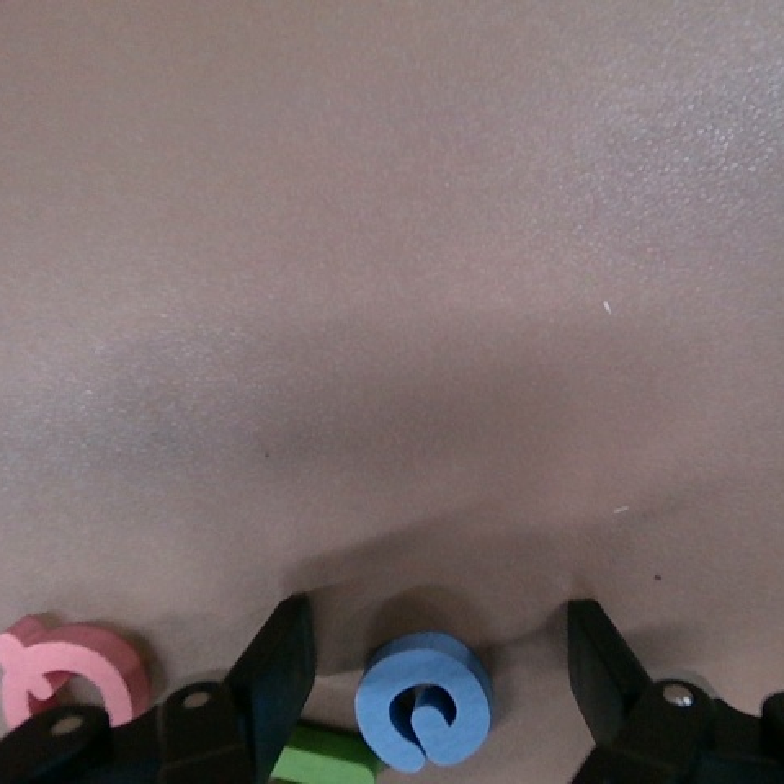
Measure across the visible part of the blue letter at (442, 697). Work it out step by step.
Actual span ≈ 3.2 cm
Edges: (354, 714), (491, 688)
Apparent span = √((491 - 354)² + (714 - 688)²) = 139 px
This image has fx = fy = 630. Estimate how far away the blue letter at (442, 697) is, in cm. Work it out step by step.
Distance from the camera = focal length · actual span / apparent span = 630 · 3.2 / 139 = 14.5 cm
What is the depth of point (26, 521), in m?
0.15
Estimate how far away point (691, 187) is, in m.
0.13
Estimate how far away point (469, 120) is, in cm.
13.1
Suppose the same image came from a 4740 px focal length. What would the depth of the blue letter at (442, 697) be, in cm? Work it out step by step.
Distance from the camera = focal length · actual span / apparent span = 4740 · 3.2 / 139 = 109.1 cm
